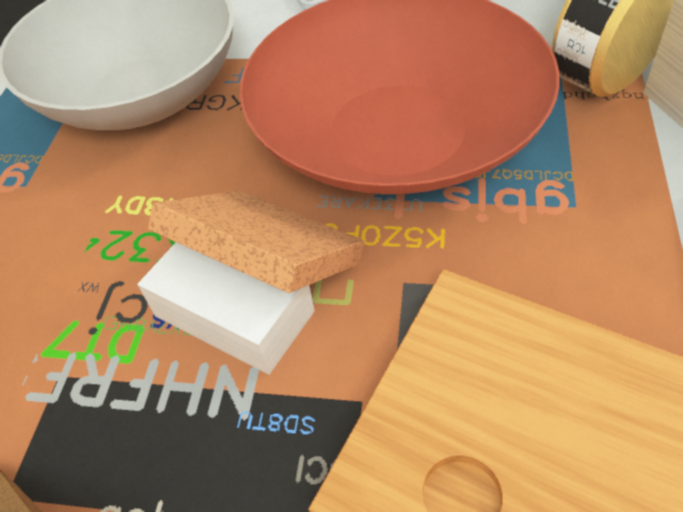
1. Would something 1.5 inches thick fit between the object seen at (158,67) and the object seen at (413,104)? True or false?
false
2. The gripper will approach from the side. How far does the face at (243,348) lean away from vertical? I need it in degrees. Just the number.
0
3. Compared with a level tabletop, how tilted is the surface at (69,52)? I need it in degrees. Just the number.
44
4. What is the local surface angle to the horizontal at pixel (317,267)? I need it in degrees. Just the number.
90
